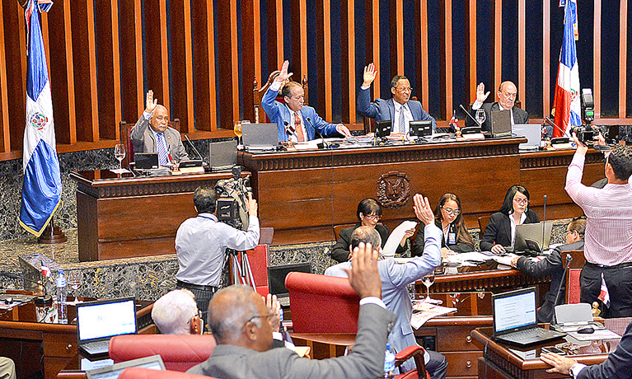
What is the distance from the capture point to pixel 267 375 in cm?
233

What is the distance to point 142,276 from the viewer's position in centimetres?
611

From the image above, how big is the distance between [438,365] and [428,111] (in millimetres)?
6090

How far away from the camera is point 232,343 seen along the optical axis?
7.90ft

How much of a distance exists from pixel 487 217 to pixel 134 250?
2651 millimetres

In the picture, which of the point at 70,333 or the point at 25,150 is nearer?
the point at 70,333

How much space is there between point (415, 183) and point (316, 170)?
85 cm

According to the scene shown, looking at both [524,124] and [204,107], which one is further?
[204,107]

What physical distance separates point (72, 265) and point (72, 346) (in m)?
1.77

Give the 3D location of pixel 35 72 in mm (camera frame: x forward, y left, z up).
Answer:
(7010, 2286, 958)

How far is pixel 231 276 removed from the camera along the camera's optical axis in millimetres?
5146

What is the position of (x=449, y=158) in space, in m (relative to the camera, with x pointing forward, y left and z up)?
(7.00, -1.08, 0.25)

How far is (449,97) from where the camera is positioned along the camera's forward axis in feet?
32.0

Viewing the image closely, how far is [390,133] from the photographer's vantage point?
23.2 ft

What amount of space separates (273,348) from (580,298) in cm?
294

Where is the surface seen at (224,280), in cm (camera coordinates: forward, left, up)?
(517, 55, -54)

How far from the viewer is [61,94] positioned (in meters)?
7.89

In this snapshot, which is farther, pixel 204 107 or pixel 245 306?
pixel 204 107

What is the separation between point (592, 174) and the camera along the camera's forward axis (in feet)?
25.0

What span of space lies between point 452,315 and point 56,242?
4.04 metres

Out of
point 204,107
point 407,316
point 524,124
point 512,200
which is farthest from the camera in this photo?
point 204,107

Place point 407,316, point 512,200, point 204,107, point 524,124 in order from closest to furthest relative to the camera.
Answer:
point 407,316, point 512,200, point 524,124, point 204,107

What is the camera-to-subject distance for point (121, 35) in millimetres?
8469
